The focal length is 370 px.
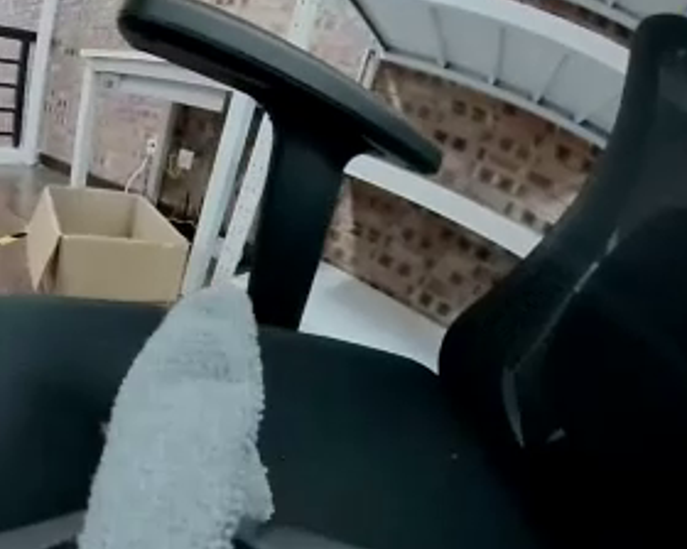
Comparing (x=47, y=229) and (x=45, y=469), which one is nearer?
(x=45, y=469)

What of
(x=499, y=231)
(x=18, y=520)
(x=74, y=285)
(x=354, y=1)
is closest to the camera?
(x=18, y=520)

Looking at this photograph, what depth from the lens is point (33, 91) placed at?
1.83m

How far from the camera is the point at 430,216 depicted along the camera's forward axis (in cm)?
148.5

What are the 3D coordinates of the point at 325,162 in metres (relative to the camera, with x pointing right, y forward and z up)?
(-0.010, 0.272, 0.078)

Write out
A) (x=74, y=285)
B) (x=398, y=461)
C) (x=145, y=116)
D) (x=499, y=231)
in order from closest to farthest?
(x=398, y=461) < (x=74, y=285) < (x=499, y=231) < (x=145, y=116)

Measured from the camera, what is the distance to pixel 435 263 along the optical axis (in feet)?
4.93

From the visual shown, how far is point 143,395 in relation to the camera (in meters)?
0.07

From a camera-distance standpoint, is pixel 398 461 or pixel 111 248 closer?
pixel 398 461

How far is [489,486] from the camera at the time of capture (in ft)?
0.91

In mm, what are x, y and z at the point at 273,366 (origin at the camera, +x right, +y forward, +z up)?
(-40, 224, -56)

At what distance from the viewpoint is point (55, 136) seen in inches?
78.75

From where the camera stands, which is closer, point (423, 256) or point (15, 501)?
point (15, 501)

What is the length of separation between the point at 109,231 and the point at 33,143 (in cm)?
181.9

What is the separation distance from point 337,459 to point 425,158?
0.697 ft

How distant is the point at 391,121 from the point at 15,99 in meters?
2.92

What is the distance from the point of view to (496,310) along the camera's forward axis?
1.308 ft

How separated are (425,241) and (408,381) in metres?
1.21

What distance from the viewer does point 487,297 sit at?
1.345 feet

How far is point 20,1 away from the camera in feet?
5.87

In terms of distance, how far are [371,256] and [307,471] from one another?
140.9 centimetres

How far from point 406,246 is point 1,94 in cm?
272.7

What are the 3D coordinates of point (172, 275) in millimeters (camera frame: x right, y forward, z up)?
(-399, 833, 4)
